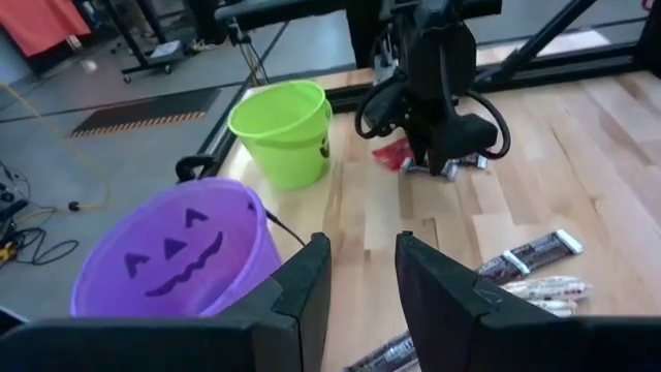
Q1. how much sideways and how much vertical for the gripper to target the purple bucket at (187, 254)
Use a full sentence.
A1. You point straight at the purple bucket at (187, 254) after moving 7.2 in left and 5.9 in down.

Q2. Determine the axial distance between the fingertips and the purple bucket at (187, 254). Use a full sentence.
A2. Ignoring sideways offset, the purple bucket at (187, 254) is ahead of the fingertips along the tool axis by 9.7 in.

